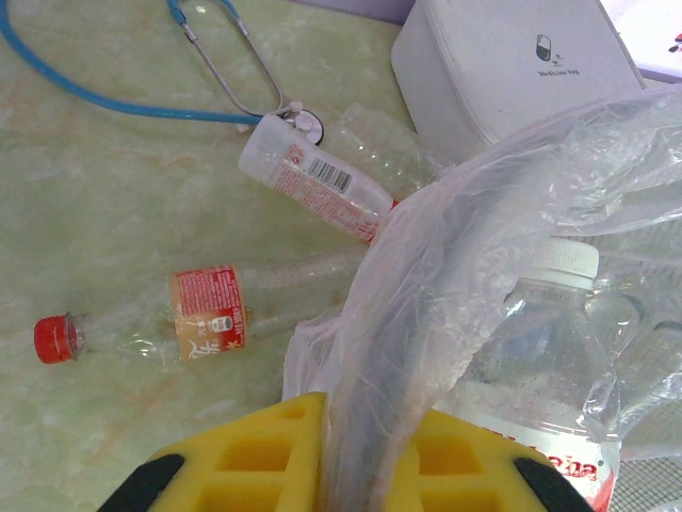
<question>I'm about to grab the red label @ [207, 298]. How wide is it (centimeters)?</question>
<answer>That'd be about 4.5 centimetres.</answer>
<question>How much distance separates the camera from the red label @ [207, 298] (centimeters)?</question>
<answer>Approximately 28.3 centimetres.</answer>
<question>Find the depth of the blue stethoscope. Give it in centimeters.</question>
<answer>41.5 centimetres from the camera.</answer>
